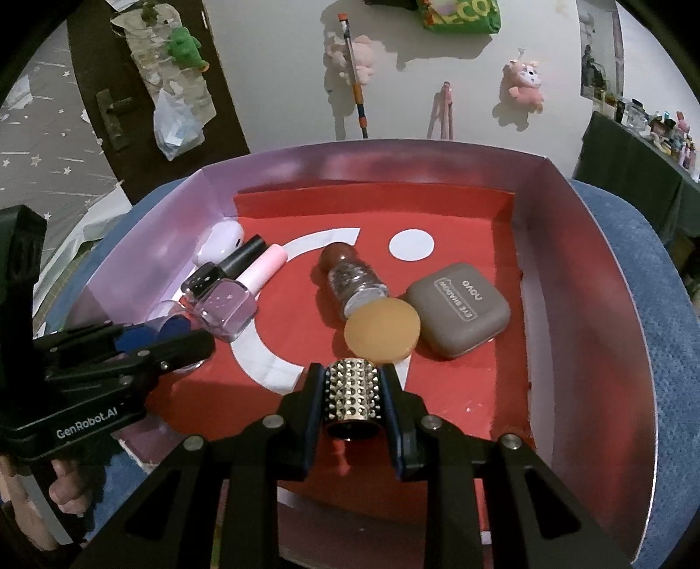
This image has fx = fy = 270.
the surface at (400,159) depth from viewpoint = 0.17m
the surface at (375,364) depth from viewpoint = 0.12m
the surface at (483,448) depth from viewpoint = 0.07m
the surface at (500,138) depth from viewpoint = 0.95m
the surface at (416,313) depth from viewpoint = 0.13m
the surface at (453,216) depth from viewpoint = 0.19m
